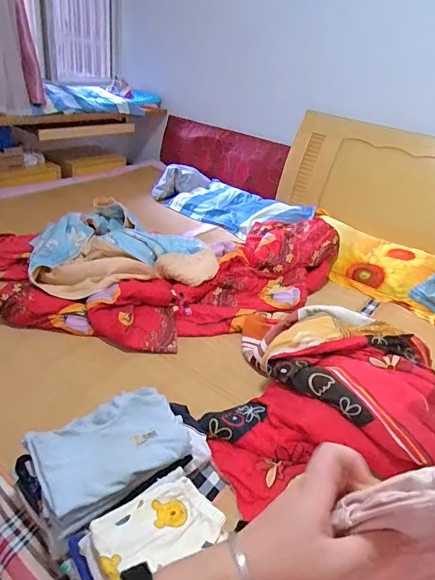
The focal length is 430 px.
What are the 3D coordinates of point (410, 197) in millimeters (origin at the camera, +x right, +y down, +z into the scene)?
(1001, -478, 2250)

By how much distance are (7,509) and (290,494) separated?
81.7cm

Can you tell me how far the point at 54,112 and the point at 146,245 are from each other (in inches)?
44.73

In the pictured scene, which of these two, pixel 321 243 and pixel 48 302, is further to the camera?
pixel 321 243

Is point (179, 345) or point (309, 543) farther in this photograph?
point (179, 345)

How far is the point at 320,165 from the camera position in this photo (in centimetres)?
227.7

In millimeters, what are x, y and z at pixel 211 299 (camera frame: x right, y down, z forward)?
(-20, 32, 1540)

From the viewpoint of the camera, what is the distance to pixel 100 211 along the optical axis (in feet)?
5.724

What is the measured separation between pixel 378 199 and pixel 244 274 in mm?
1090

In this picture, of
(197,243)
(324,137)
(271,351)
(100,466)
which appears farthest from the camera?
(324,137)

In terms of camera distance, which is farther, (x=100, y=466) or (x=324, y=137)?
(x=324, y=137)

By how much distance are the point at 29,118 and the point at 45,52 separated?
0.419 metres

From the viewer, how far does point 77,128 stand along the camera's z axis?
7.872 feet

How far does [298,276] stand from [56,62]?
1826mm

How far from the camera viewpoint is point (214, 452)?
3.333ft

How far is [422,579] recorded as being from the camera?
0.319 meters

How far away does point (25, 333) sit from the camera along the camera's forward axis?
52.68 inches

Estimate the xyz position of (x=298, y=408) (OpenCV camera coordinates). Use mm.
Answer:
(205, 301, 1097)

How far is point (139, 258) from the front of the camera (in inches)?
59.33

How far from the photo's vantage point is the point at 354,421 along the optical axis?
3.380ft

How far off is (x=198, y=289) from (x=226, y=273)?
0.494 ft

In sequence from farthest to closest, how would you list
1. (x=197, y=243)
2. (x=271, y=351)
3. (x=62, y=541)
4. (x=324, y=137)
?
(x=324, y=137)
(x=197, y=243)
(x=271, y=351)
(x=62, y=541)

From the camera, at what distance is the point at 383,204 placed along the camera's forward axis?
2311 mm
